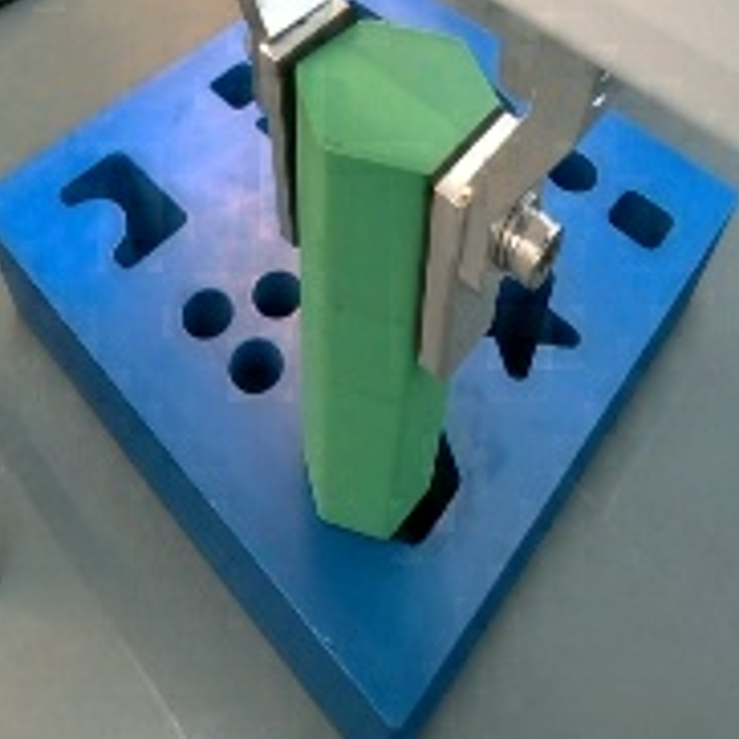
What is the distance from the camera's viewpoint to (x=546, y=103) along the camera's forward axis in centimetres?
10.1

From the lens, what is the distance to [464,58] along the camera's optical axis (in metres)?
0.13

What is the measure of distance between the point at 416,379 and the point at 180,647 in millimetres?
130

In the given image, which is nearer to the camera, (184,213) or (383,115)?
(383,115)

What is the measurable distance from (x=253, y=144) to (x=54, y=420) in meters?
0.13

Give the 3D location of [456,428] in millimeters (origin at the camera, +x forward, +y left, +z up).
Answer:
(215, -29, -15)

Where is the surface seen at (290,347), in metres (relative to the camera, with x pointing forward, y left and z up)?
(0.228, 0.029, 0.006)

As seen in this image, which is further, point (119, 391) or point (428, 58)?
point (119, 391)

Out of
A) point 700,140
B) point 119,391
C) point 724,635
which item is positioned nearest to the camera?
point 119,391

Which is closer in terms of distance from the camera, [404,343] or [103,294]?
[404,343]

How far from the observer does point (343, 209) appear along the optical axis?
0.12m

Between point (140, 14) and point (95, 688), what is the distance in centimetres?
34.2

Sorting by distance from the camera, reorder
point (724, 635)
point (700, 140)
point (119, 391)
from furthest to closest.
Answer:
1. point (700, 140)
2. point (724, 635)
3. point (119, 391)

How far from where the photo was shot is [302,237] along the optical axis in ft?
0.48

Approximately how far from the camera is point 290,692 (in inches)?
8.61

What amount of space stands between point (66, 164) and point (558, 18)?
0.818ft

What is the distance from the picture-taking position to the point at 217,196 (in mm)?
265

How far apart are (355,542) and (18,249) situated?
16.3cm

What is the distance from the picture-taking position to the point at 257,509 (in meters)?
0.20

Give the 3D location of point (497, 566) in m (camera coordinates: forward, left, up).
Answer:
(0.192, -0.039, -0.045)

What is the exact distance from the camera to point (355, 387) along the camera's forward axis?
0.503 ft

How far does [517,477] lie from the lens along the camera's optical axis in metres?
0.21

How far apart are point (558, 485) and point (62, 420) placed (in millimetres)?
204
